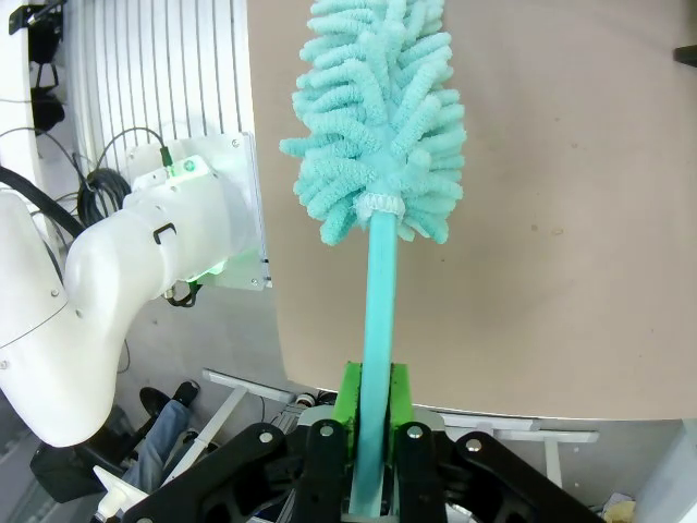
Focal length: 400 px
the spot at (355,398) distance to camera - 12.3 centimetres
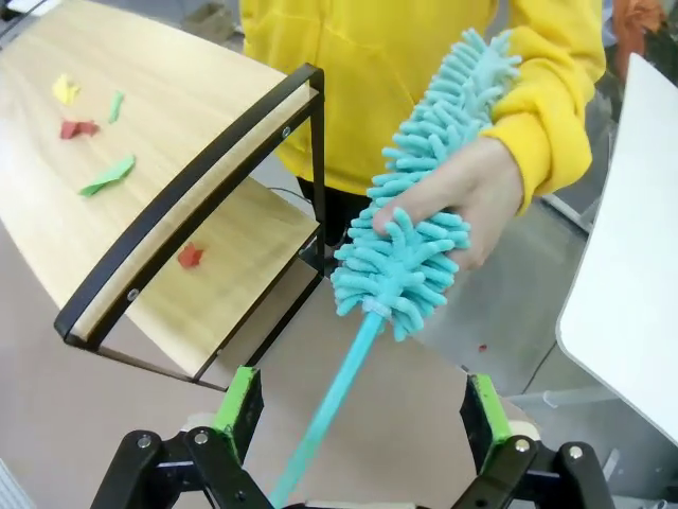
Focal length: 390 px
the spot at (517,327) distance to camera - 120.6 centimetres
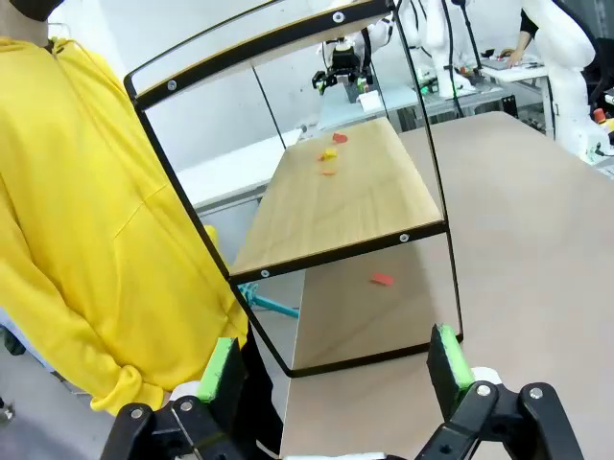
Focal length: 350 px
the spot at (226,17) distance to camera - 271.6 centimetres
